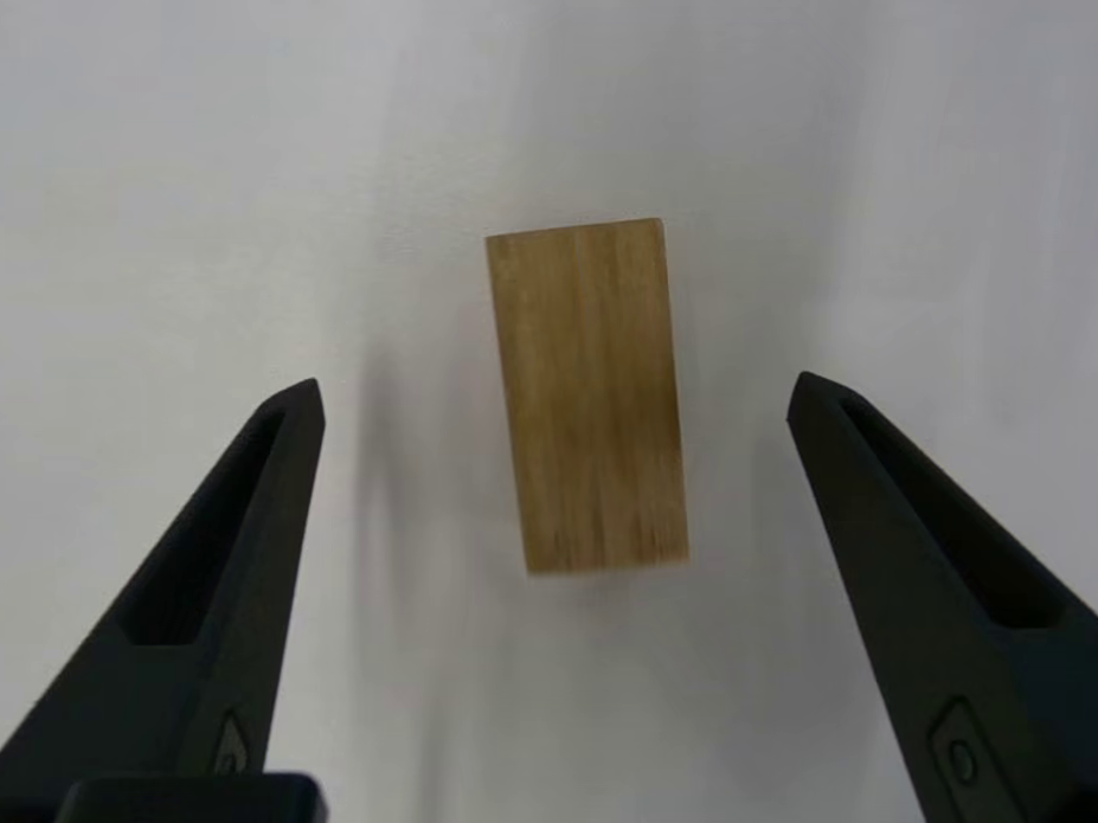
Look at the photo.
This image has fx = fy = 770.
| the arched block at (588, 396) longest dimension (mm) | 56 |
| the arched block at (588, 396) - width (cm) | 2.7 |
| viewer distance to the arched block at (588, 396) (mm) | 122 |
